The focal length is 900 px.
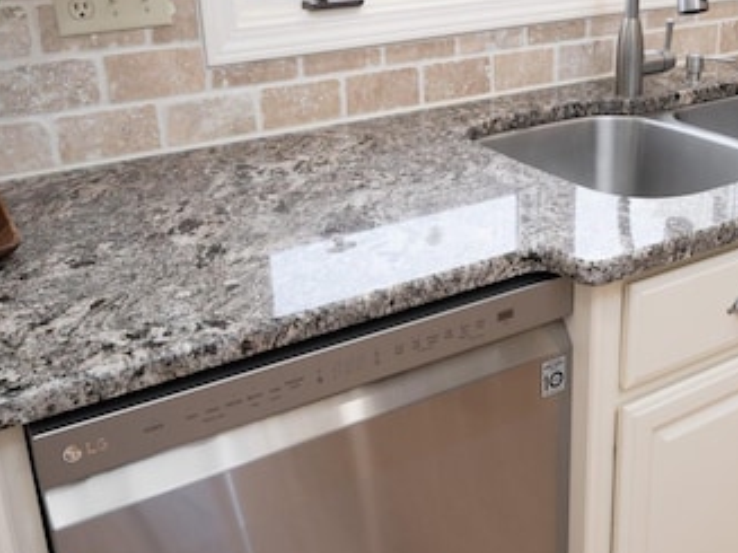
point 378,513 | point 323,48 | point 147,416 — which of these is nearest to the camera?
point 147,416

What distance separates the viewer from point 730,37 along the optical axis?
1991mm

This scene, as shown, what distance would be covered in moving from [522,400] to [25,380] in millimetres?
576

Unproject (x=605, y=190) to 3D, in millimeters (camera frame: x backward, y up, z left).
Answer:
(-1681, 163, -453)

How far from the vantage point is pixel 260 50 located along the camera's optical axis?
151 centimetres

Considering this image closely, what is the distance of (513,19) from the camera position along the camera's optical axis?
1.71 metres

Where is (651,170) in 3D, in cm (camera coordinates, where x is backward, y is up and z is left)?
(-167, 20, -54)

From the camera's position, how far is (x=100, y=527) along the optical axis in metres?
0.94

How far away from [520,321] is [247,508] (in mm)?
380

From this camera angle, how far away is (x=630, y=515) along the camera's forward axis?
127 cm

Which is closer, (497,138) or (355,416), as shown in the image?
(355,416)

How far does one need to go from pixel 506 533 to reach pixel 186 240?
570 mm

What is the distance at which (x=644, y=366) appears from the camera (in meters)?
1.18

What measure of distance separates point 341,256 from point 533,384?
296 millimetres

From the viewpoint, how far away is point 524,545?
4.11ft

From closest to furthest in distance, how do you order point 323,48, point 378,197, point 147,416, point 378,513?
point 147,416, point 378,513, point 378,197, point 323,48

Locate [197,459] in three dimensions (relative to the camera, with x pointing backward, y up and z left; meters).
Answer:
(-0.97, -0.18, 0.17)

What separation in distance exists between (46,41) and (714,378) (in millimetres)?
1085

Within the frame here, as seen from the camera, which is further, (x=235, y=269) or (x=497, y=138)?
(x=497, y=138)

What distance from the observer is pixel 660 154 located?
1.64 metres

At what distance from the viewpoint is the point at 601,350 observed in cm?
114

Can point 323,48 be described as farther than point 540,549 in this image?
Yes

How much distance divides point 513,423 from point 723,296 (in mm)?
342
